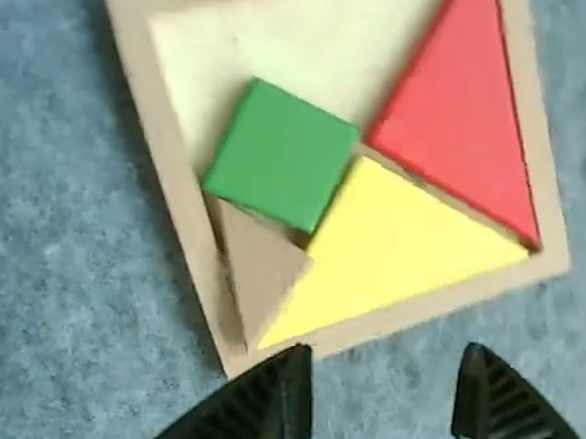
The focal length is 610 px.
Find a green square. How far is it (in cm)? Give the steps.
Location: (282, 158)
Edge pixels: (227, 131), (337, 183)
Span in pixels = √((337 − 227)² + (183 − 131)²) = 122 px
Actual span ≈ 3.4 cm
Depth = focal length × actual span ÷ span in pixels = 610 × 3.4 ÷ 122 = 17.0 cm
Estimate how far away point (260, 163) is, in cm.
17.1
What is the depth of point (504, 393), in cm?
10.7
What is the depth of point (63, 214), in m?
0.169
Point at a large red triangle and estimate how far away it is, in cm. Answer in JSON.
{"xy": [447, 127], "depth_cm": 18.4}
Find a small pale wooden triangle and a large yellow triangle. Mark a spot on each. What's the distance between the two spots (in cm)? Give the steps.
Small pale wooden triangle: pixel (264, 261), depth ≈ 17.6 cm
Large yellow triangle: pixel (387, 245), depth ≈ 18.6 cm
Difference in the image plane ≈ 3.6 cm
Depth difference = 18.6 − 17.6 = 1.0 cm
Total distance = √(difference in the image plane² + depth difference²) = √(3.6² + 1.0²) = 3.7 cm
